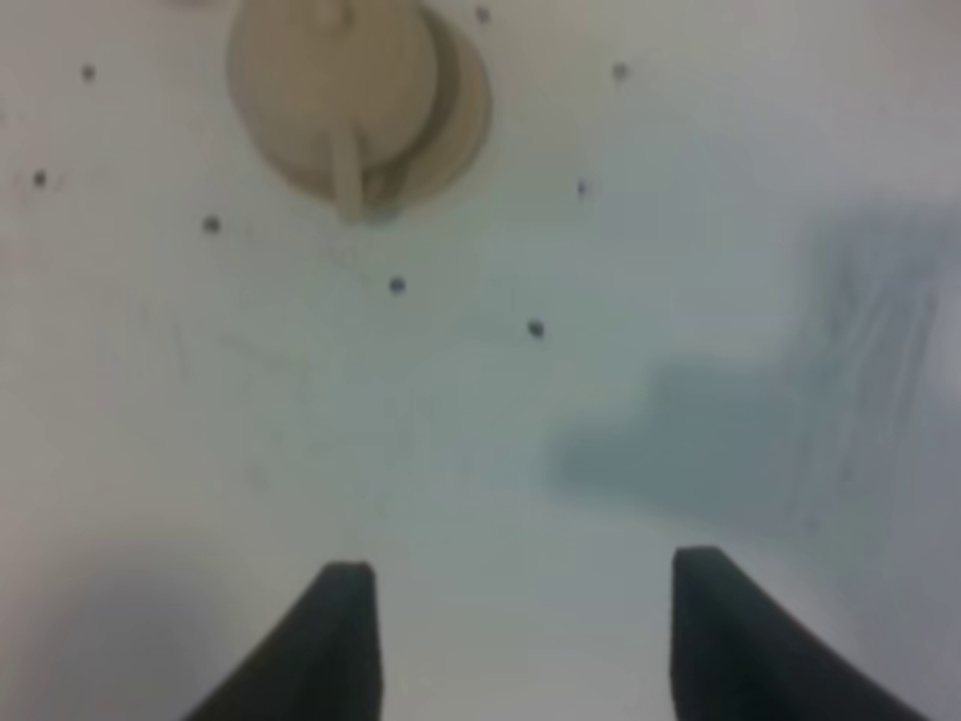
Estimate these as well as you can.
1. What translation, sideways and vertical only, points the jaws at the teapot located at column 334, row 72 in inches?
left: 2.4 in / up: 1.7 in
